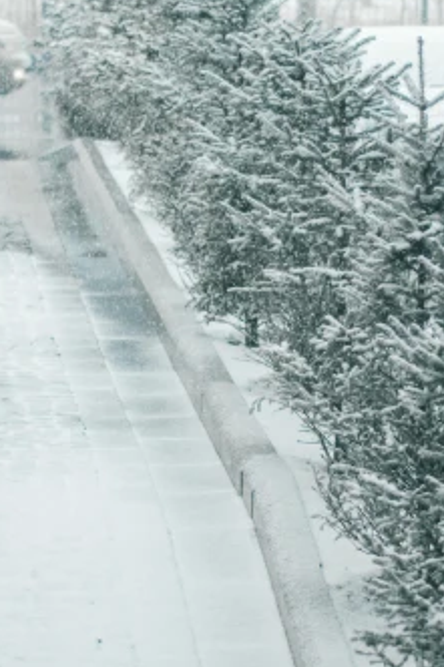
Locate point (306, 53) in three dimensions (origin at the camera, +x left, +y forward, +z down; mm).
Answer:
(-385, 17439, -1280)

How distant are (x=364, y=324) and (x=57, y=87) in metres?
25.8

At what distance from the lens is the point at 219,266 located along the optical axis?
743 inches

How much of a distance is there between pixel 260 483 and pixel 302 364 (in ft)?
2.11

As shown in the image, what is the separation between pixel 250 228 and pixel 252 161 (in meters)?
0.91

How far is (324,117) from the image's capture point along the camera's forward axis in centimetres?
1598

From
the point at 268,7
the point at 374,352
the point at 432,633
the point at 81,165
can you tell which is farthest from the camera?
the point at 81,165

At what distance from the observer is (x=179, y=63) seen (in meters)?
24.3

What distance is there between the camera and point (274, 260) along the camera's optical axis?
17.1 metres

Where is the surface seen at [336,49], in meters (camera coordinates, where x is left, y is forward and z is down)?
(-0.56, 18.59, -1.38)

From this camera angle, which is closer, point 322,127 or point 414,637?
point 414,637

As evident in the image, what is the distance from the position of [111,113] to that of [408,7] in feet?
156

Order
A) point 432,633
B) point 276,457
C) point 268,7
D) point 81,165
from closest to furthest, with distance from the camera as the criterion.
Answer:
1. point 432,633
2. point 276,457
3. point 268,7
4. point 81,165

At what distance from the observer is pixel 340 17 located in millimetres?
78367

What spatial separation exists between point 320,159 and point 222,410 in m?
1.45

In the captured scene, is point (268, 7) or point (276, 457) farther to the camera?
point (268, 7)

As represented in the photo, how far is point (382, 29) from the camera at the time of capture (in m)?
32.3

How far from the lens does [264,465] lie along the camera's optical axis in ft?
48.6

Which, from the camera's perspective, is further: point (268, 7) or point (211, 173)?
point (268, 7)

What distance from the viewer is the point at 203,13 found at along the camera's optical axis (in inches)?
943

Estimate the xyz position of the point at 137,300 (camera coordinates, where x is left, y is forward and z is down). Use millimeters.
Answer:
(500, 22698, -197)

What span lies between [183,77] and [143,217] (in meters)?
2.57

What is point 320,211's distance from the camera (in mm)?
15520
